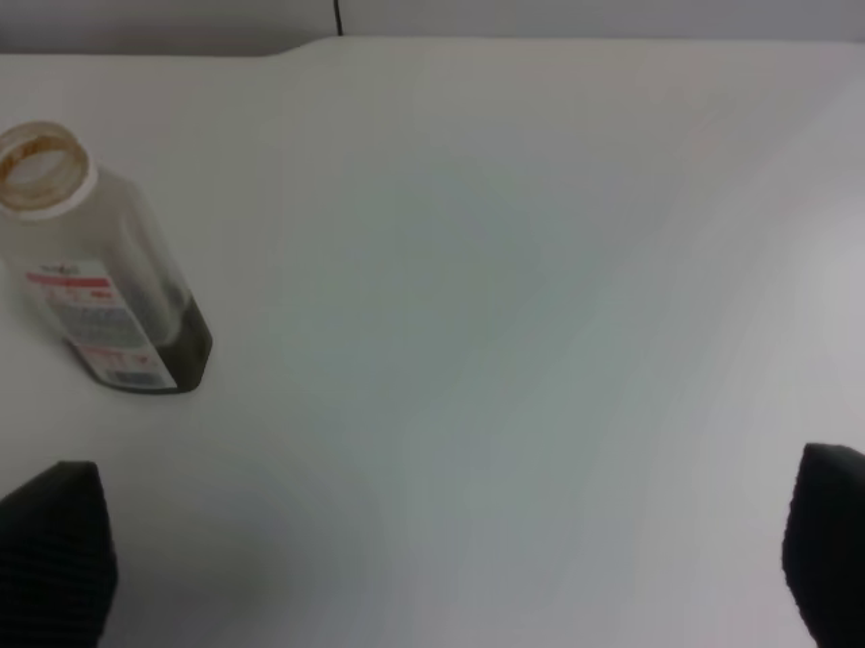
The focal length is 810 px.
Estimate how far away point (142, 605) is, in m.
0.340
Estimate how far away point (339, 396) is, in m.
0.395
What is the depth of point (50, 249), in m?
0.304
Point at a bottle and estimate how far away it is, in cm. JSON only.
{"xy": [83, 246], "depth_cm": 30.5}
